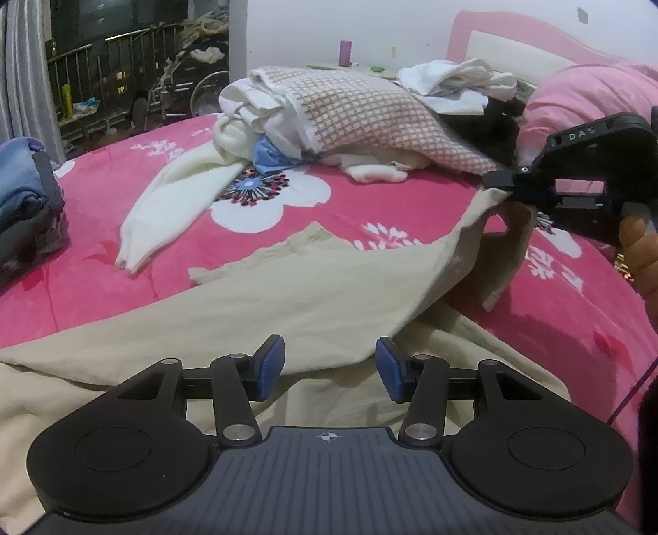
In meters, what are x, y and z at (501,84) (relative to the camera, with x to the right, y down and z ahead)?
(0.302, -0.331, 0.411)

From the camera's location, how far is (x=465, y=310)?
0.28m

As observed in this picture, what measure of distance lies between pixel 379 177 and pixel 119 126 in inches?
114.58

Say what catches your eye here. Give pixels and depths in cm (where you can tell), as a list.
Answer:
- cream garment (173,206): 38.4 cm
- beige garment (313,296): 25.5 cm
- pink quilt (588,99)
- pink flowered bedspread (89,219): 37.2 cm

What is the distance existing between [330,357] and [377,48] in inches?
73.93

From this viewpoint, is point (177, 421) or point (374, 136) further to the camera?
point (374, 136)

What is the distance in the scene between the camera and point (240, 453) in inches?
2.20

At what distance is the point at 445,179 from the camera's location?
0.50 m

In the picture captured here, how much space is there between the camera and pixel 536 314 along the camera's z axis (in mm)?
279

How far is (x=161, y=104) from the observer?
1713mm

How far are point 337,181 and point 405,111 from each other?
0.17 metres

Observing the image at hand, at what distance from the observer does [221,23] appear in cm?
142.6

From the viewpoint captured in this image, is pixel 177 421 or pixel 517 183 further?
pixel 517 183

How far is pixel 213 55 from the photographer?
5.119 feet

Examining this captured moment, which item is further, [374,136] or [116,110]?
[116,110]

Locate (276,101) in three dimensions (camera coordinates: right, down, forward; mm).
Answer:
(-89, -280, 448)

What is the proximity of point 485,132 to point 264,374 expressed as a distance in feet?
1.76

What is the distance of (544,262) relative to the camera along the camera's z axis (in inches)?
13.70
